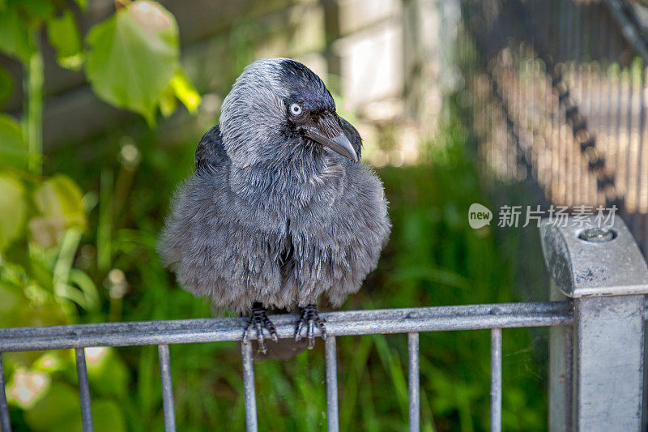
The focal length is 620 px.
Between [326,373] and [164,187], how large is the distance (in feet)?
9.72

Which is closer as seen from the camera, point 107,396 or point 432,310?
point 432,310

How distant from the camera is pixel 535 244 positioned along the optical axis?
10.5ft

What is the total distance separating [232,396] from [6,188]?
1677 millimetres

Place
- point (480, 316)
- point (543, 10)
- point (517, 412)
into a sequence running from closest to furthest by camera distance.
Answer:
point (480, 316)
point (517, 412)
point (543, 10)

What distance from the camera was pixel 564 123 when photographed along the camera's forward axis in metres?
3.00

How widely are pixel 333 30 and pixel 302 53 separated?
80cm

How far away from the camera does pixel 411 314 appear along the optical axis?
1.54m

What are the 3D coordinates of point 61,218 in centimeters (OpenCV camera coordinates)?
(-93, 1, 220)

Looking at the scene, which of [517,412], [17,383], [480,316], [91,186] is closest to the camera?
[480,316]

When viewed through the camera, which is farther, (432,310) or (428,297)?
(428,297)

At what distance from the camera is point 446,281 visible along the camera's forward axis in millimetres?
3365

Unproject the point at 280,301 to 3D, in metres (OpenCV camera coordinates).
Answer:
(-0.13, 0.27, 1.92)

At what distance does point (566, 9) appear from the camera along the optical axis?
10.2ft

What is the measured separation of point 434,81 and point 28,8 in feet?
13.8

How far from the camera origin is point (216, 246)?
1847 millimetres

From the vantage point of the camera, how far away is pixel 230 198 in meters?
1.83

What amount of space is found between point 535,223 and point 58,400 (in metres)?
2.43

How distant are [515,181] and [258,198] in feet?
7.93

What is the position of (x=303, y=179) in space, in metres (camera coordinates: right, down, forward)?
(-0.06, -0.11, 1.82)

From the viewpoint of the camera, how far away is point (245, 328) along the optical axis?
1570 millimetres

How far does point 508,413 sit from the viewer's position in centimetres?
276

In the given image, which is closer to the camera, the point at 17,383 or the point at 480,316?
the point at 480,316
